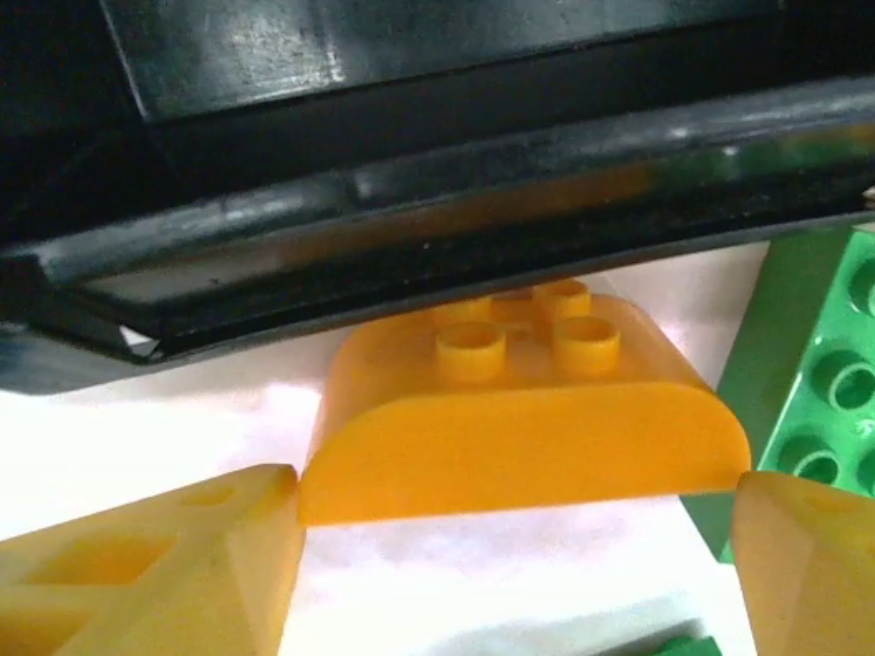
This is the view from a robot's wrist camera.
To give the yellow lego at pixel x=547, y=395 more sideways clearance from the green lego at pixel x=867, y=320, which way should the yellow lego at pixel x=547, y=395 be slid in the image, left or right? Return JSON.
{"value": "left"}
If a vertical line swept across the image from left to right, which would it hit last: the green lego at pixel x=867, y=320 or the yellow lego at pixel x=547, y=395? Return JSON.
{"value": "the green lego"}
